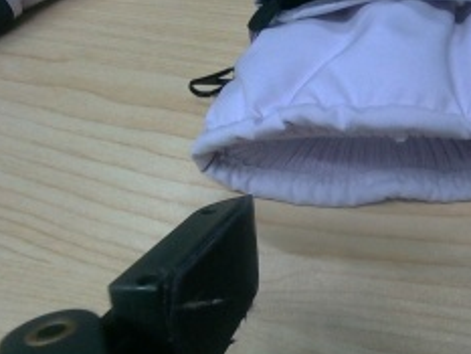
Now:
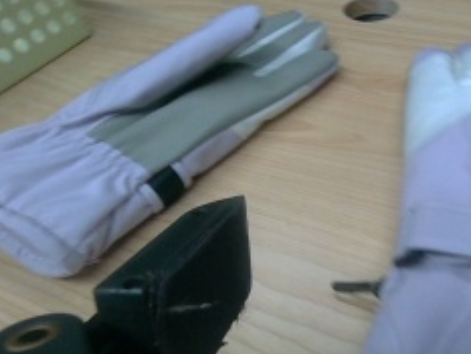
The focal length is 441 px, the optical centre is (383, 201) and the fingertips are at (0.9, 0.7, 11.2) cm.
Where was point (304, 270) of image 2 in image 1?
[161, 82]
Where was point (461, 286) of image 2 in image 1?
[327, 36]
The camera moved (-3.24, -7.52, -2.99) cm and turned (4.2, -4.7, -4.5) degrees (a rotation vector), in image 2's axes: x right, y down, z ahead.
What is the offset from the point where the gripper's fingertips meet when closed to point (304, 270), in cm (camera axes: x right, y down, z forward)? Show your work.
Same point in image 1: (161, 82)
Lens distortion: small
Corrected for the turn = (161, 82) rotated by (-4.2, 4.7, 4.5) degrees = (216, 105)
Shift in y = 105 − 270 = -165 px
Pixels from centre = 105 − 201 = -96 px
Depth = (focal length × move down − pixels from centre × move ahead) / shift = (441 × (-7.52) − (-96) × (-2.99)) / (-165) = (-3316.32 − 287.04) / (-165) = -3603.36 / (-165) = 21.8 cm
Right of the camera = (x − centre x) × depth / focal length = (304 − 383) × 21.8 / 441 = -3.9 cm
Down from the camera = (y − centre y) × depth / focal length = (270 − 201) × 21.8 / 441 = 3.4 cm
Offset = (right, down, depth) − fingertips = (-3.9, 3.4, 21.8) − (0.9, 0.7, 11.2) = (-4.8, 2.7, 10.6) cm
Between the fingers? no
